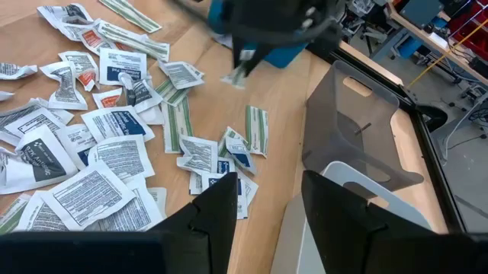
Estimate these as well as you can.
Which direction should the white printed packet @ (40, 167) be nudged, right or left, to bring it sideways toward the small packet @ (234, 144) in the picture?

Right

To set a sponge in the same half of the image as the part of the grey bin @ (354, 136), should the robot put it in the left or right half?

Right

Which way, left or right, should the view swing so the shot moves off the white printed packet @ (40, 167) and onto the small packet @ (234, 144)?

Right

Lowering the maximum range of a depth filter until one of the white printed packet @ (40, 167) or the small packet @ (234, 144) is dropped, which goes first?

The small packet

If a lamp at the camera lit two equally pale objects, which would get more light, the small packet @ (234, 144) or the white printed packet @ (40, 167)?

The white printed packet

